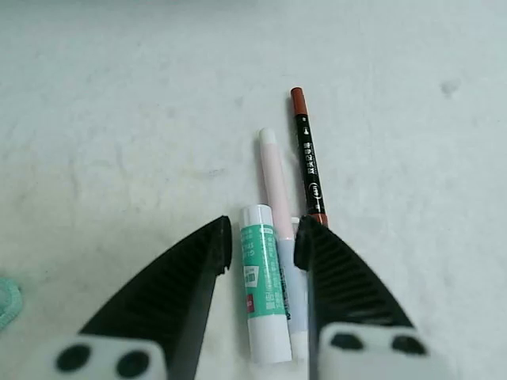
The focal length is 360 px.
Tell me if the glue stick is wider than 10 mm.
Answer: yes
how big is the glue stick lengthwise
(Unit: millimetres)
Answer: 96 mm
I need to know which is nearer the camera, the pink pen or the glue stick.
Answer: the glue stick
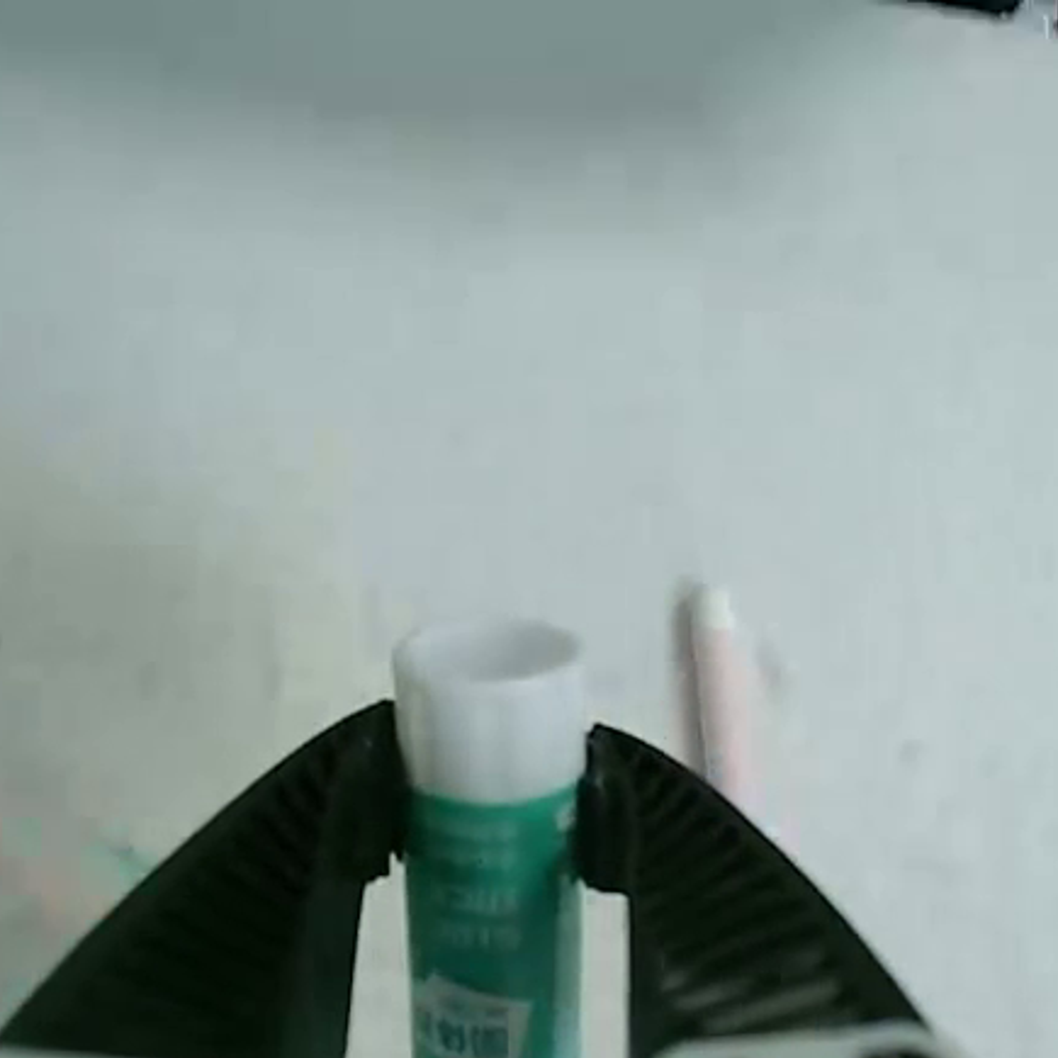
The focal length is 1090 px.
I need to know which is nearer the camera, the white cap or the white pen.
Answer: the white cap
